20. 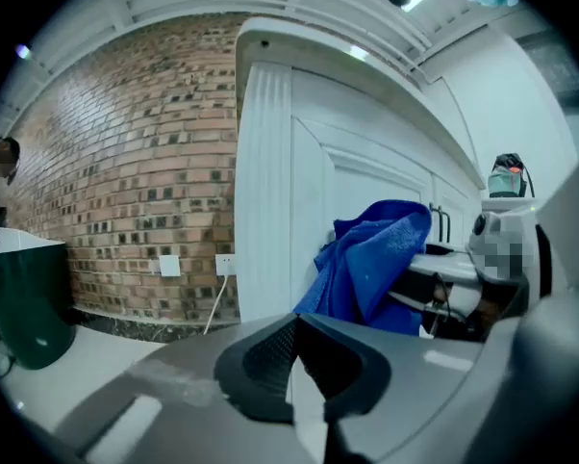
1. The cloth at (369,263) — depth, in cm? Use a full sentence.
Measured from the camera, the cloth at (369,263) is 9.1 centimetres away.
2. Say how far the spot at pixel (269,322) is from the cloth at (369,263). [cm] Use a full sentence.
The spot at pixel (269,322) and the cloth at (369,263) sit about 7.9 centimetres from each other.
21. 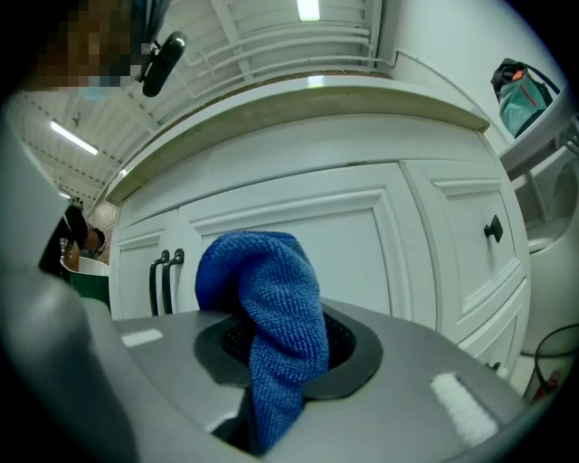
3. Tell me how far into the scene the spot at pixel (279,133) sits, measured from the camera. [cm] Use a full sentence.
The spot at pixel (279,133) is at a depth of 16.0 centimetres.
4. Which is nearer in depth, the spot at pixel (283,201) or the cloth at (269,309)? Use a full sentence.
Comparing the spot at pixel (283,201) and the cloth at (269,309), the smaller distance from the camera belongs to the cloth at (269,309).
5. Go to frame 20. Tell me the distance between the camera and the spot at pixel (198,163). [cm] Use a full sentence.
Measured from the camera, the spot at pixel (198,163) is 50.9 centimetres away.
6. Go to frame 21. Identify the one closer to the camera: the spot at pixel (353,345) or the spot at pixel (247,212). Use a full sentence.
Between the spot at pixel (353,345) and the spot at pixel (247,212), the lens is nearest to the spot at pixel (353,345).
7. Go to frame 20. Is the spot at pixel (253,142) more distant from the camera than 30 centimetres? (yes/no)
No.
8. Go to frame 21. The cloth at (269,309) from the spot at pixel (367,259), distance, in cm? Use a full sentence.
The cloth at (269,309) and the spot at pixel (367,259) are 9.6 centimetres apart.
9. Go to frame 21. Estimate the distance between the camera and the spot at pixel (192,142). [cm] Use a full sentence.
The spot at pixel (192,142) lies at roughly 16.3 centimetres from the camera.
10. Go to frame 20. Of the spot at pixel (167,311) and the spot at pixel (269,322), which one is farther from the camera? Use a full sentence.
When the spot at pixel (269,322) and the spot at pixel (167,311) are compared by camera distance, the farther is the spot at pixel (167,311).
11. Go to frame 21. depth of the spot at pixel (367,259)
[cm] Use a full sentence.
The z-distance from the camera to the spot at pixel (367,259) is 11.2 centimetres.
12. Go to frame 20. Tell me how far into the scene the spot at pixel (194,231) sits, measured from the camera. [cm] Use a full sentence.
The spot at pixel (194,231) lies at roughly 51.8 centimetres from the camera.
